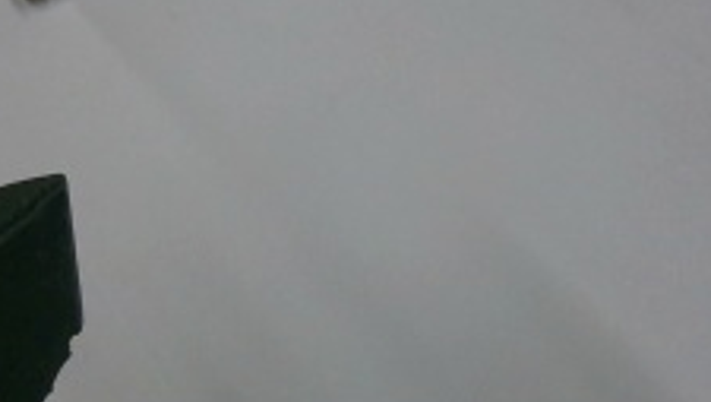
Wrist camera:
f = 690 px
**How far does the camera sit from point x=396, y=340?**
Approximately 7.9 in

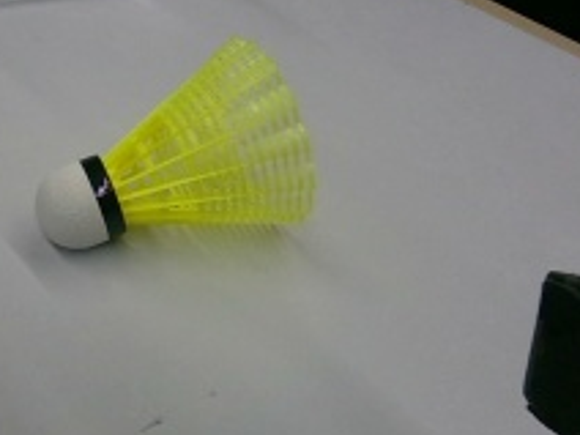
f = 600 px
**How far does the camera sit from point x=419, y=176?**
Approximately 10.7 in

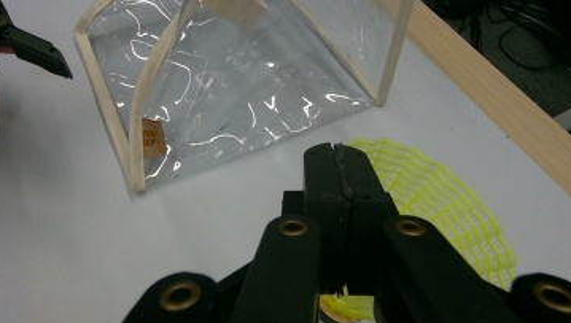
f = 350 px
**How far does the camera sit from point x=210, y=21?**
Approximately 15.3 in

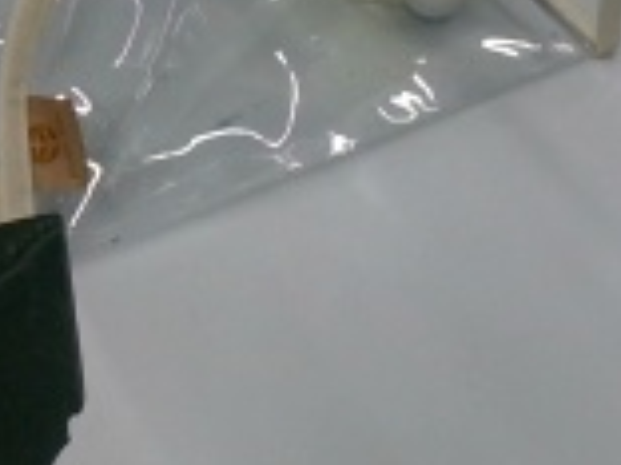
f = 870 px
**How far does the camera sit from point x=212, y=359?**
Approximately 10.9 in

